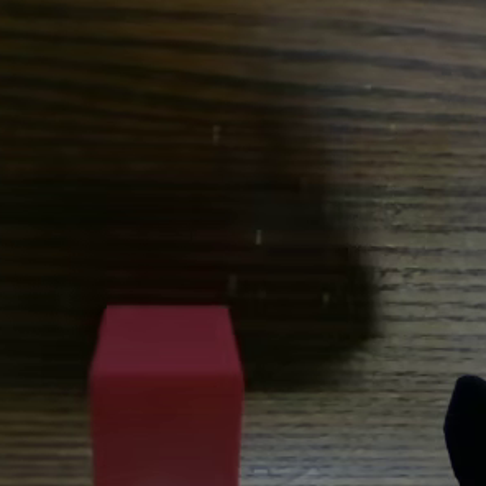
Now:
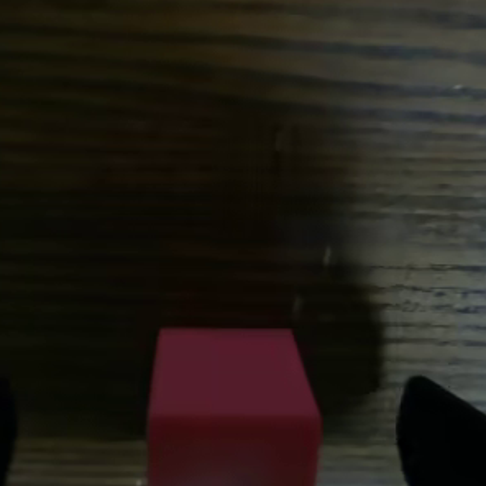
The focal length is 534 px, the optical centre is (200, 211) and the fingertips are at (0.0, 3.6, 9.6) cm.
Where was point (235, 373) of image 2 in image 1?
[173, 341]
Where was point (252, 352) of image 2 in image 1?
[190, 324]
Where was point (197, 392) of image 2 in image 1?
[135, 356]
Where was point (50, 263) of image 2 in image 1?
[4, 246]
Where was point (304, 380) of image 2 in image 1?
[235, 346]
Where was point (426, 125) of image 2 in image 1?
[343, 121]
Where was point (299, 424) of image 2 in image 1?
[223, 382]
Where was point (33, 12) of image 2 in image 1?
out of view
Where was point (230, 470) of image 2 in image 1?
[163, 424]
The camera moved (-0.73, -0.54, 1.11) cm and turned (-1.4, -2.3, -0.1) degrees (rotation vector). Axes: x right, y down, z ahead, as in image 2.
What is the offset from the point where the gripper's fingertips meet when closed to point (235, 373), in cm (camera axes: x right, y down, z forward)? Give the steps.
In image 1: (173, 341)
Lens distortion: small
With the camera's turn undone = (173, 341) rotated by (1.4, 2.3, 0.1) degrees = (194, 327)
Shift in y = 327 − 373 = -46 px
Pixels from centre = 327 − 211 = 116 px
Depth = (focal length × move down − pixels from centre × move ahead) ÷ shift = (534 × (-0.54) − 116 × 1.11) ÷ (-46) = (-288.36 − 128.76) ÷ (-46) = -417.12 ÷ (-46) = 9.1 cm
Right of the camera = (x − centre x) × depth ÷ focal length = (235 − 200) × 9.1 ÷ 534 = 0.6 cm
Down from the camera = (y − centre y) × depth ÷ focal length = (373 − 211) × 9.1 ÷ 534 = 2.8 cm
From the fingertips = (right, down, depth) − fingertips = (0.6, 2.8, 9.1) − (0.0, 3.6, 9.6) = (0.6, -0.8, -0.5) cm
If I closed now, would that point be between the fingertips? yes
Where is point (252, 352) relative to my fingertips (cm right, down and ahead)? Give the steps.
In image 1: (190, 324)
Lens distortion: small
With the camera's turn undone = (190, 324) rotated by (1.4, 2.3, 0.1) degrees = (211, 310)
Shift in y = 310 − 352 = -42 px
Pixels from centre = 310 − 211 = 99 px
Depth = (focal length × move down − pixels from centre × move ahead) ÷ shift = (534 × (-0.54) − 99 × 1.11) ÷ (-42) = (-288.36 − 109.89) ÷ (-42) = -398.25 ÷ (-42) = 9.5 cm
Right of the camera = (x − centre x) × depth ÷ focal length = (252 − 200) × 9.5 ÷ 534 = 0.9 cm
Down from the camera = (y − centre y) × depth ÷ focal length = (352 − 211) × 9.5 ÷ 534 = 2.5 cm
From the fingertips = (right, down, depth) − fingertips = (0.9, 2.5, 9.5) − (0.0, 3.6, 9.6) = (0.9, -1.1, -0.1) cm
If I closed now, would that point be between the fingertips? maybe
